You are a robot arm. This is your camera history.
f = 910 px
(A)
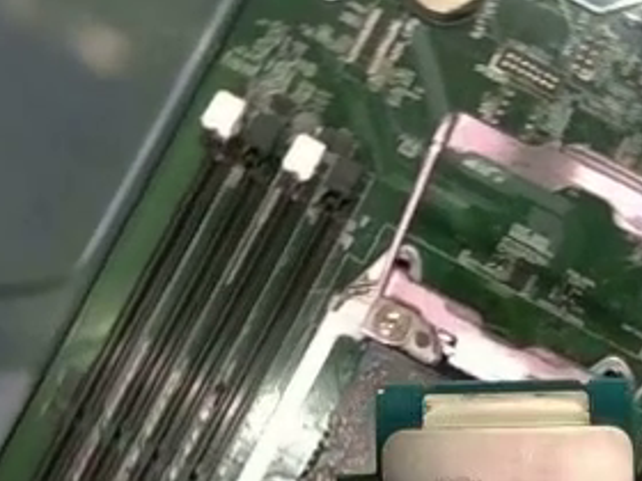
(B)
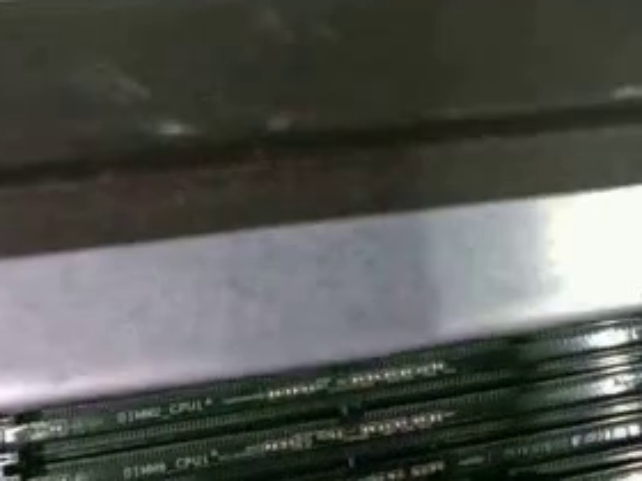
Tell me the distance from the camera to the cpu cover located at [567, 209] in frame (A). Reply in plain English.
Relative to the camera, the cpu cover located at [567, 209] in frame (A) sits at a depth of 20.9cm.
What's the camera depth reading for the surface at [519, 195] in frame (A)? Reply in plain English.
The scene depth at the surface at [519, 195] in frame (A) is 21.1cm.
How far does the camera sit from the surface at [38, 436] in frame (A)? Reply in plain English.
The distance from the camera to the surface at [38, 436] in frame (A) comes out to 23.0cm.
